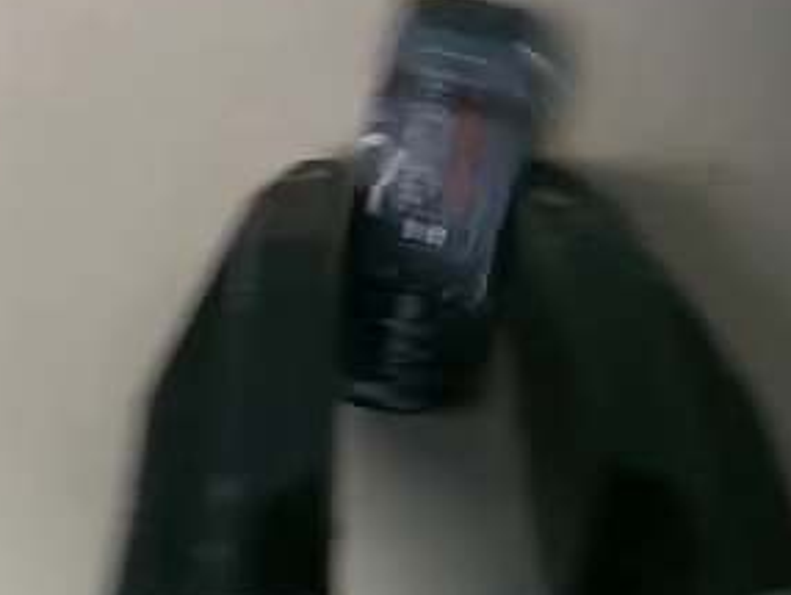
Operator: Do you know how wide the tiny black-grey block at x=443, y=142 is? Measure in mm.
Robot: 16mm
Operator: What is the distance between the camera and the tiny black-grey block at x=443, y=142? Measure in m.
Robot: 0.112m
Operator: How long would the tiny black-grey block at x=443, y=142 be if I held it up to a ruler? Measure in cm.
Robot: 4.4cm
